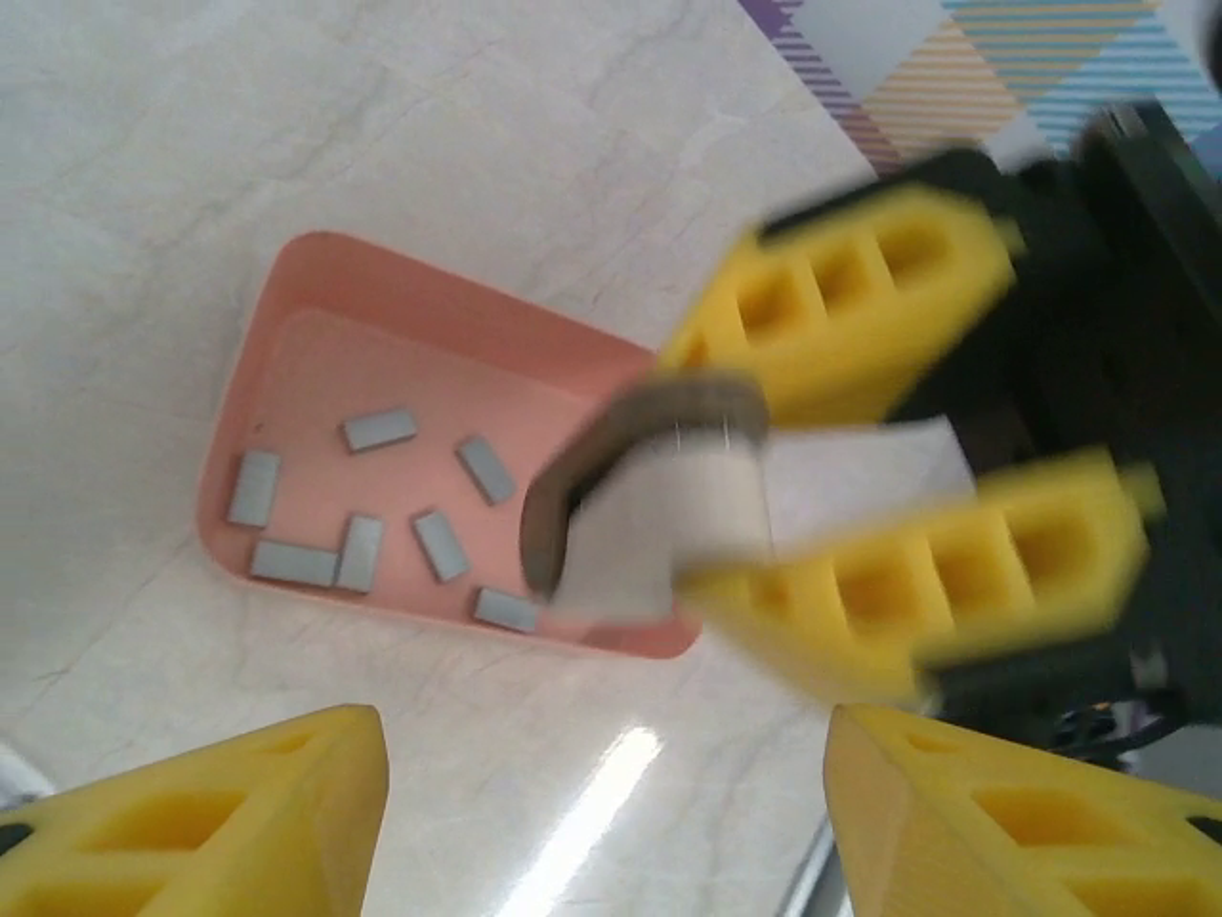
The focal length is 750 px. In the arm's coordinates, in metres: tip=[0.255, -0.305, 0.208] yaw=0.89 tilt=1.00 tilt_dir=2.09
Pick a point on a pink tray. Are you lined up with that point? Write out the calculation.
Pink tray: at (363, 329)
Going straight down, the gripper lands at: (320, 795)
Gap right in the image ≈ -0.010 m (as if seen from straight overhead; perspective puts the point's pixel right of the landing spot)
Gap up in the image ≈ 0.173 m
Image right, in the arm's axes = (cos(yaw), sin(yaw)) = (cos(0.89), sin(0.89)) = (0.629, 0.777)
Image up, in the arm's axes = (-sin(yaw), cos(yaw)) = (-0.777, 0.629)
Move = gap right × image right + gap up × image up = -0.010 × (0.629, 0.777) + 0.173 × (-0.777, 0.629) = (-0.141, 0.101) m
New position = tip + move = (0.255, -0.305) + (-0.141, 0.101) = (0.114, -0.204) m
Distance to move = √((-0.141)² + 0.101²) = 0.173 m
Lined up (within 0.02 m)? 0.173 ≥ 0.02, so no
